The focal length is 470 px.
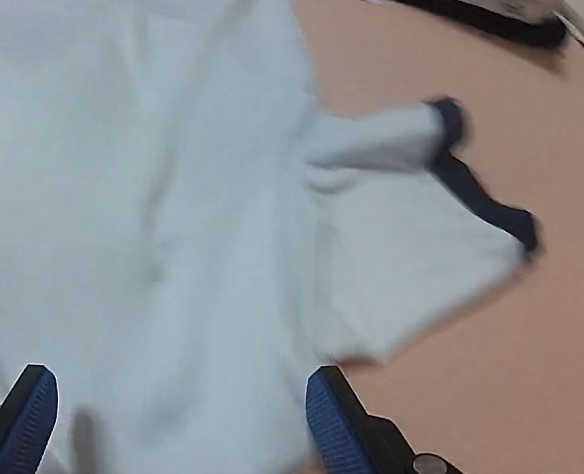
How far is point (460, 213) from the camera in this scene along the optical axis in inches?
6.72

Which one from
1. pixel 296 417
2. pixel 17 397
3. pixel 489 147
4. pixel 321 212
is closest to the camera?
pixel 17 397

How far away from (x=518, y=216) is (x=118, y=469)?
0.559 ft

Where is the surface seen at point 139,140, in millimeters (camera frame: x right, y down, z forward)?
(-52, -34, 150)

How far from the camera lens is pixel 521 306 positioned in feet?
0.524

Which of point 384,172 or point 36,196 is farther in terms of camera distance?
point 384,172

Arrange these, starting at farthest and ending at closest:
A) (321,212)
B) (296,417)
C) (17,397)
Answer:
(321,212) > (296,417) > (17,397)

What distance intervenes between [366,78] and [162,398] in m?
0.171

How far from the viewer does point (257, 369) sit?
0.397ft

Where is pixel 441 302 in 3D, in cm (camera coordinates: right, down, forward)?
(5.1, 2.1, 14.9)

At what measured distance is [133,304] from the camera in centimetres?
12.3

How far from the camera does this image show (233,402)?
116mm

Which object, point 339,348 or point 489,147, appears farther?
point 489,147

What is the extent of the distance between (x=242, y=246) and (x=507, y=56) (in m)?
0.236

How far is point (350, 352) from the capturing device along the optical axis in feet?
0.442

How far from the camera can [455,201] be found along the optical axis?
173mm

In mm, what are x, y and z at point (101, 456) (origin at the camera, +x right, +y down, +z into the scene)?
(-46, 57, 102)

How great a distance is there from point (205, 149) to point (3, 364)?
0.311 ft

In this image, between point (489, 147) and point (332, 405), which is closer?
point (332, 405)

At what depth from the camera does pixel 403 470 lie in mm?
74

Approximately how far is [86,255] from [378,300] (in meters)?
0.090

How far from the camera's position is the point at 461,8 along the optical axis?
283 mm

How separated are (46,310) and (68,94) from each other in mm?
88
